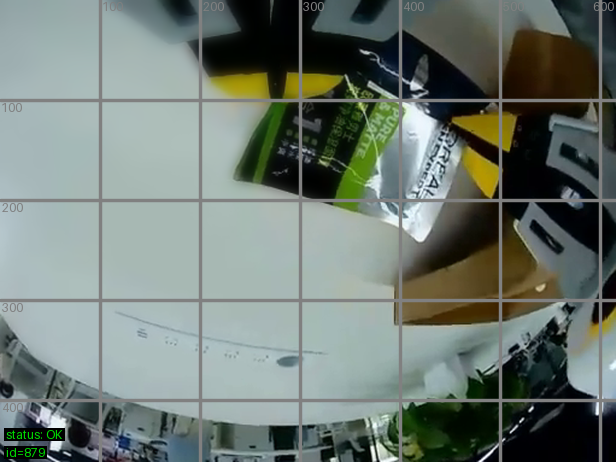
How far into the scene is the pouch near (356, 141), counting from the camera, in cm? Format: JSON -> {"result_cm": 14.4}
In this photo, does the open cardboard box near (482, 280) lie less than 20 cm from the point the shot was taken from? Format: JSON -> {"result": true}
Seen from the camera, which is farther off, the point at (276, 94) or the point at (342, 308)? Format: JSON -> {"result": "point at (342, 308)"}
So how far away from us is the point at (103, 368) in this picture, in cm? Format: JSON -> {"result_cm": 35.2}
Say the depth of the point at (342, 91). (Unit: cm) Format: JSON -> {"result_cm": 12.8}
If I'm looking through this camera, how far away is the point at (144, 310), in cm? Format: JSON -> {"result_cm": 23.6}
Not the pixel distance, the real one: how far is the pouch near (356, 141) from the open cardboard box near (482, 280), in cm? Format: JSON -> {"result_cm": 13.0}
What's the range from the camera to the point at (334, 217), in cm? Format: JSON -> {"result_cm": 19.6}
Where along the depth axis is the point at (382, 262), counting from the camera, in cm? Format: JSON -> {"result_cm": 23.7}
